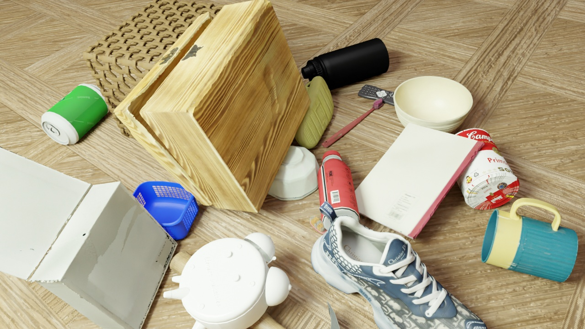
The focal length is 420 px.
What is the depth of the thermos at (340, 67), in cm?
98.8
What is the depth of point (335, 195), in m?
0.709
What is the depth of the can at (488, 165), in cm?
72.6
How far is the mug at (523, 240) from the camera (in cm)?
60.8
